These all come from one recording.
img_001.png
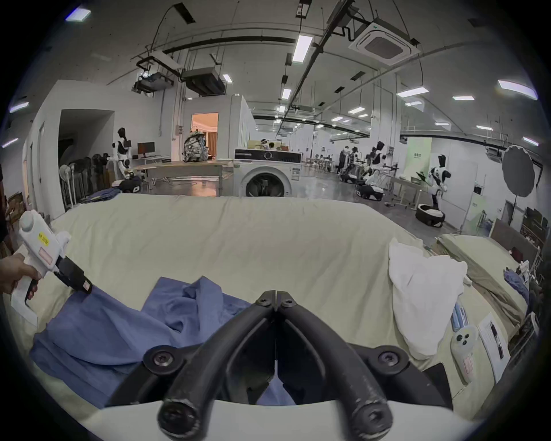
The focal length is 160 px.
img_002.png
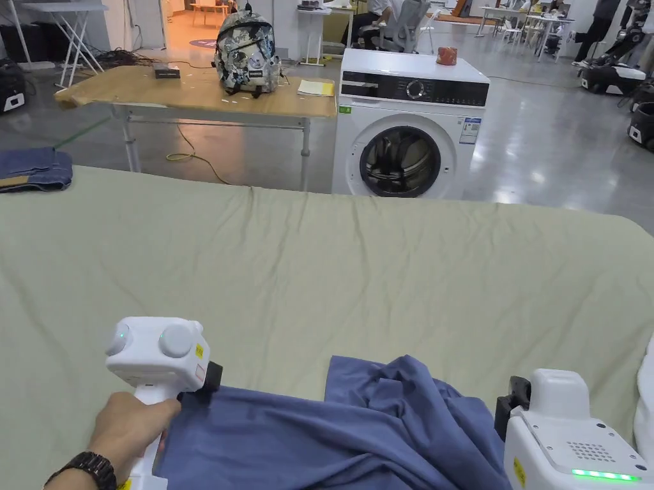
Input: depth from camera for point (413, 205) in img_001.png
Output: 3.808 m.
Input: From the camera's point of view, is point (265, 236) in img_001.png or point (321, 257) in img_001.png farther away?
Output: Point (265, 236) in img_001.png.
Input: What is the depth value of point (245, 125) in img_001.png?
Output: 6.306 m.
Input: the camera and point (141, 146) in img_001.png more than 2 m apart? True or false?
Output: True.
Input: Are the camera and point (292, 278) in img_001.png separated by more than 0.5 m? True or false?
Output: False.
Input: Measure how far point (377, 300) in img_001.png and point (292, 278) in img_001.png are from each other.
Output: 0.195 m.
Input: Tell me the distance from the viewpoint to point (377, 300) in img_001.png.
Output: 0.274 m.
